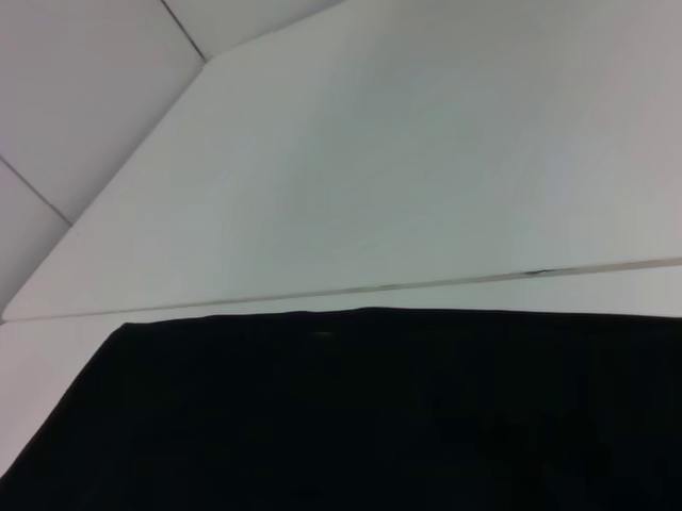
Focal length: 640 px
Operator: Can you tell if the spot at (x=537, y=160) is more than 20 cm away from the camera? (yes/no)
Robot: yes
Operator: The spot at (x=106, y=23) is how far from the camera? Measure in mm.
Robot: 978 mm
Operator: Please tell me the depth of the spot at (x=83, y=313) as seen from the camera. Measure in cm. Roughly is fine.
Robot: 69 cm
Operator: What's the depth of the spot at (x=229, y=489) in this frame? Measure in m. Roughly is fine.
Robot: 0.39 m
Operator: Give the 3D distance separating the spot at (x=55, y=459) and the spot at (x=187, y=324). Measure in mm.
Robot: 143 mm
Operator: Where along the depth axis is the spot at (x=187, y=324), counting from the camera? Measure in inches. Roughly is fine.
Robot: 22 in
